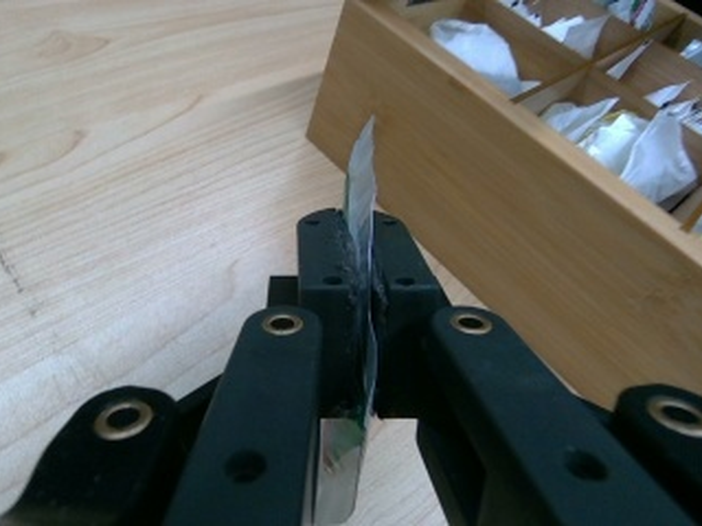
the tea box at (507,207) z-depth (centimeters):
18.6
depth to pixel (637,224) (centimeters):
15.8
true distance pixel (398,261) to pixel (637,224) (centimeters):
10.4
viewer distance to pixel (661,239) (centimeters):
15.6
nearer item, pixel (398,261) vs pixel (224,386):
pixel (224,386)
pixel (378,154) depth (from camera) (centimeters):
21.9
